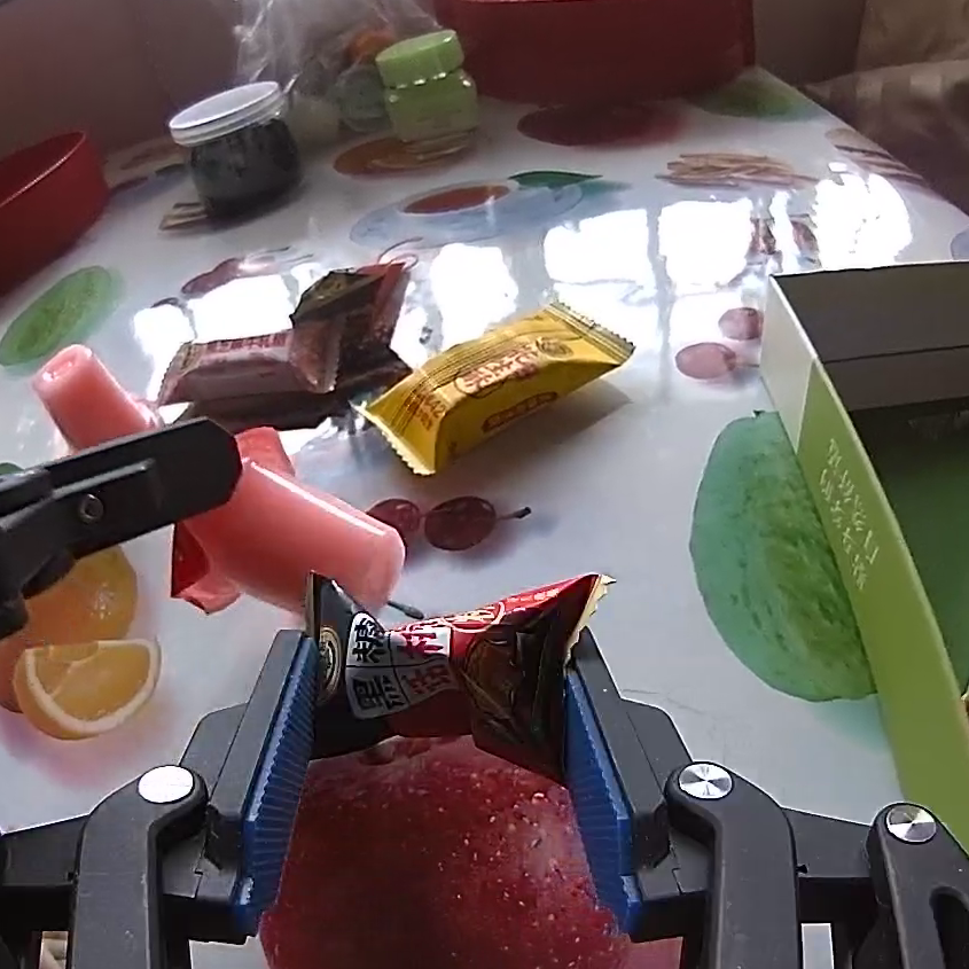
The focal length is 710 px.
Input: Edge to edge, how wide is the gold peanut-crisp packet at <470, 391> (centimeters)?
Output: roughly 2.7 cm
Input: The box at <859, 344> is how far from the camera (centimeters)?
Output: Around 19.1 cm.
